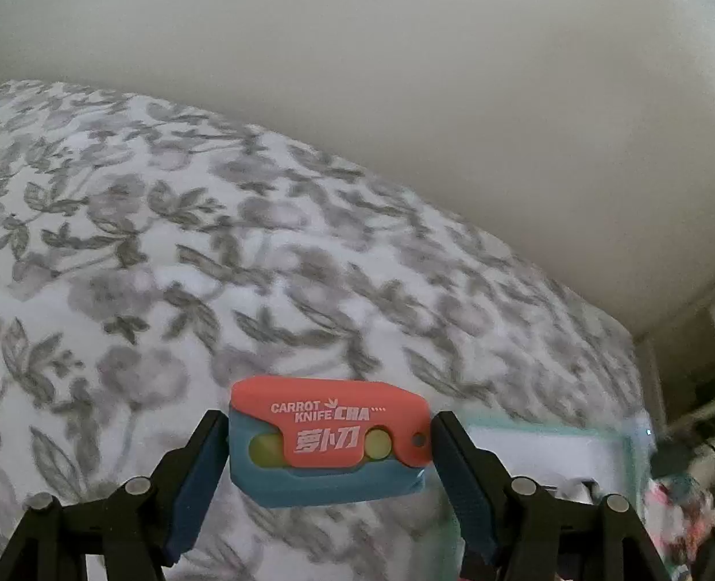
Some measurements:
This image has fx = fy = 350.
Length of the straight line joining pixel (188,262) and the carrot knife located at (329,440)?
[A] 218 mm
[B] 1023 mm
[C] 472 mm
A
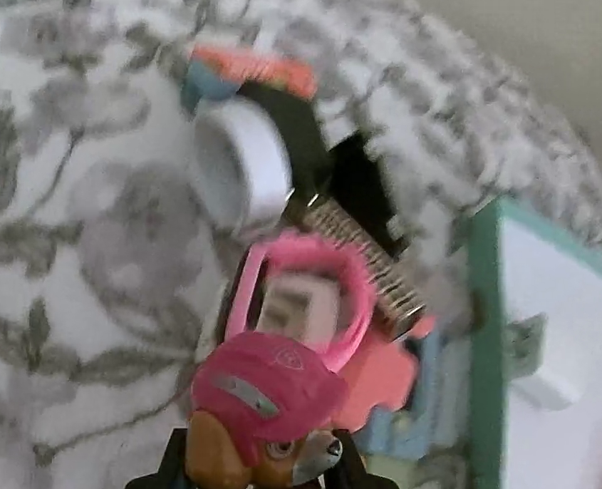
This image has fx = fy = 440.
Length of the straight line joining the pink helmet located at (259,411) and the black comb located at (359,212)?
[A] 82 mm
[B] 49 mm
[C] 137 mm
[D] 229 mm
C
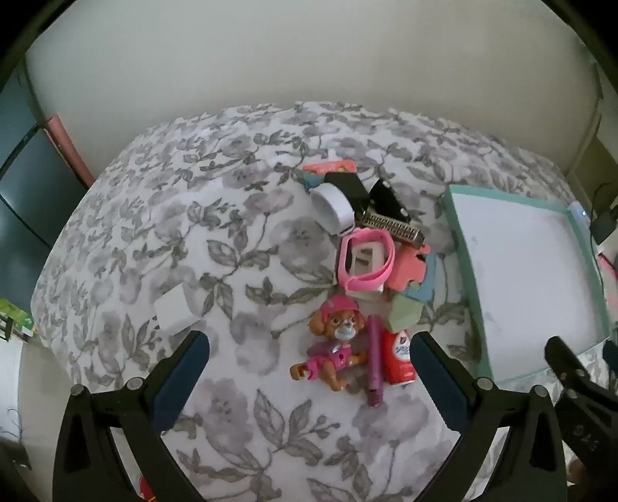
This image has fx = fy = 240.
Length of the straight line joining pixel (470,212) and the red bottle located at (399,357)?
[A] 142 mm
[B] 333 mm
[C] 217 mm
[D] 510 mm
C
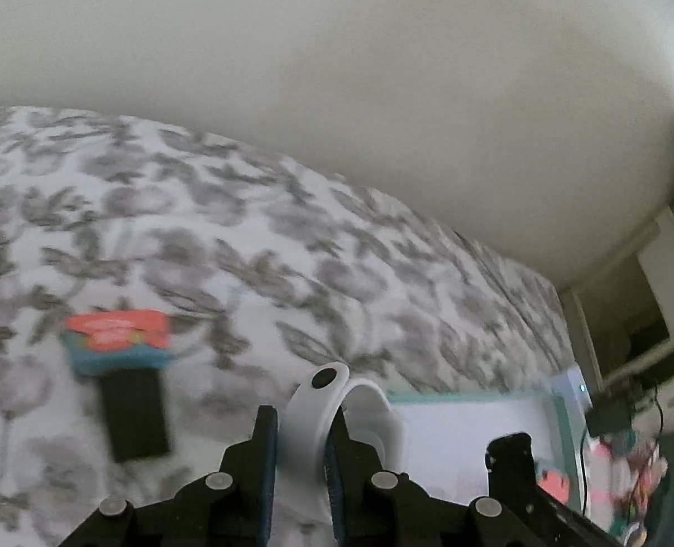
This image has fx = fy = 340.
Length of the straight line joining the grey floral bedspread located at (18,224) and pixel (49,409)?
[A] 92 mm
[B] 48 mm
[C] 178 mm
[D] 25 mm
C
